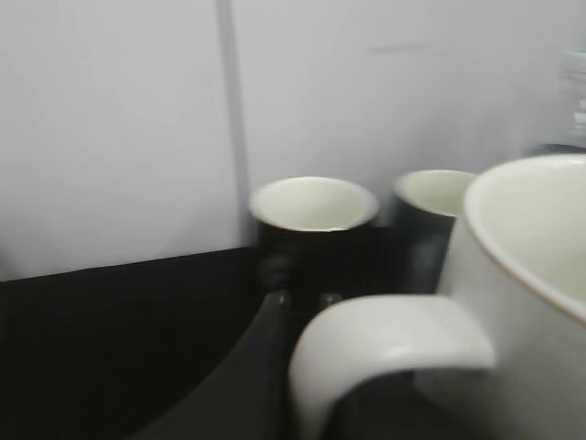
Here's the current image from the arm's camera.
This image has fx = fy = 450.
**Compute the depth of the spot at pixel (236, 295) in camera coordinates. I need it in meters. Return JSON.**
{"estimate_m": 0.334}

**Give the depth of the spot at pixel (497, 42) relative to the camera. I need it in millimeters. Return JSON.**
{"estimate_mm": 420}

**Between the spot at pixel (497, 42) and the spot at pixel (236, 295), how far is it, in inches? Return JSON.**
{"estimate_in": 12.9}

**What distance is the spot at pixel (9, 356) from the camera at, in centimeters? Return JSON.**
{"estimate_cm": 28.5}

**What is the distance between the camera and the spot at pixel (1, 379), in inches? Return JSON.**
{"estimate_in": 10.5}

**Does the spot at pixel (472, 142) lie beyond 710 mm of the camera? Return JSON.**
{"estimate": false}

